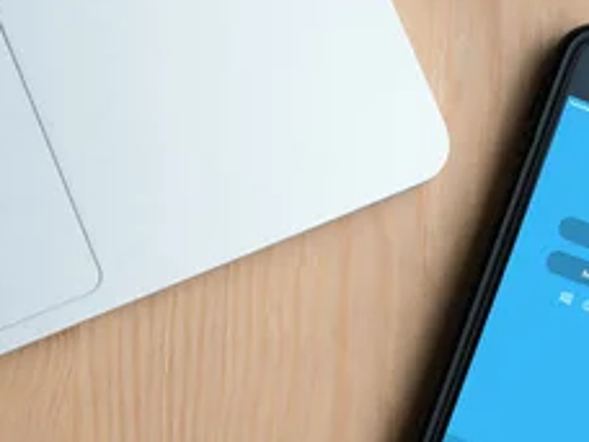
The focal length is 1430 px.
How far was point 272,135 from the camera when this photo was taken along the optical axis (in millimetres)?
466

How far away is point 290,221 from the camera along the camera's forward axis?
1.53 ft

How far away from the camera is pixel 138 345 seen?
0.49 meters

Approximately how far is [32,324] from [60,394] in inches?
1.6

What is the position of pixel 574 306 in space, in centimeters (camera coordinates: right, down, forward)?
(10, 3, 50)

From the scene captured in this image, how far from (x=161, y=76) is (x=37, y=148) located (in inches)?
1.8

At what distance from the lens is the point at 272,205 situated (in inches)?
18.3

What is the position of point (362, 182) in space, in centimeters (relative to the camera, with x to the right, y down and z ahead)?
(2, -1, 47)

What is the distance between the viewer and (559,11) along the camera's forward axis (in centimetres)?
52

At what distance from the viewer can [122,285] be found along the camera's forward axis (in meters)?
0.46

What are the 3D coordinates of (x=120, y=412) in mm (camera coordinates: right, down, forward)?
(-60, 66, 490)

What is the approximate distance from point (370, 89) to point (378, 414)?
11 centimetres

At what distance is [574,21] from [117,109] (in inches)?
6.9

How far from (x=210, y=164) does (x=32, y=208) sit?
0.06 metres

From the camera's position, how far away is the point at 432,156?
477mm

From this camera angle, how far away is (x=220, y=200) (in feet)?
1.52

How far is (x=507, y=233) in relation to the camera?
1.64ft

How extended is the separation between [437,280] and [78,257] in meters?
0.13
